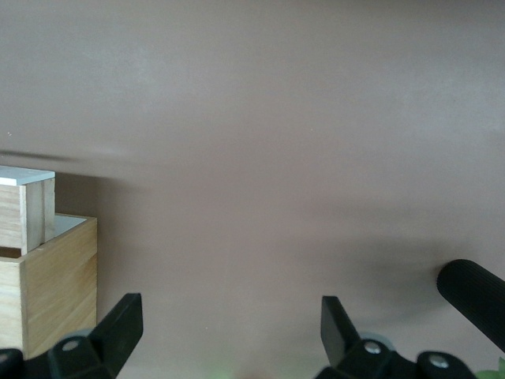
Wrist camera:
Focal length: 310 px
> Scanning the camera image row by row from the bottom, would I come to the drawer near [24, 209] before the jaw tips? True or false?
False
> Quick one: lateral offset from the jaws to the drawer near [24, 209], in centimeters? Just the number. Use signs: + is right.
-30.0
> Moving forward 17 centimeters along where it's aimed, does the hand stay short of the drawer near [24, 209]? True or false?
True
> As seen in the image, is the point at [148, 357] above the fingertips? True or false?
False
